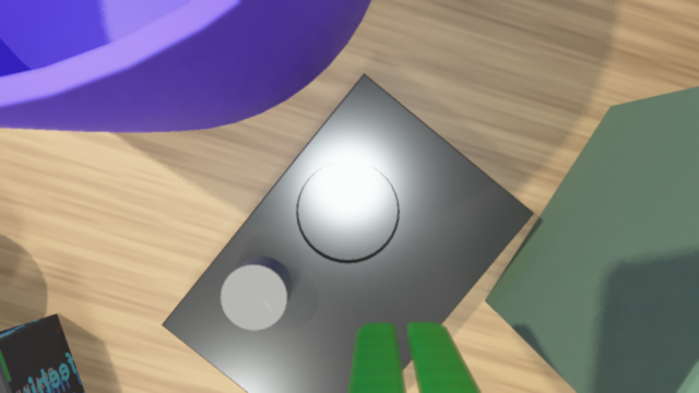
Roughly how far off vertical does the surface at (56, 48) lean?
90 degrees
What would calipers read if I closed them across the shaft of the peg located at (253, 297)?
0.8 inches
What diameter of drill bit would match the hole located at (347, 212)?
1.3 inches
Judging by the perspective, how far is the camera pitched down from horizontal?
87 degrees
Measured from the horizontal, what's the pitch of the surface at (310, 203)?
0 degrees
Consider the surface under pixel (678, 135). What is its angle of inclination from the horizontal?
90 degrees
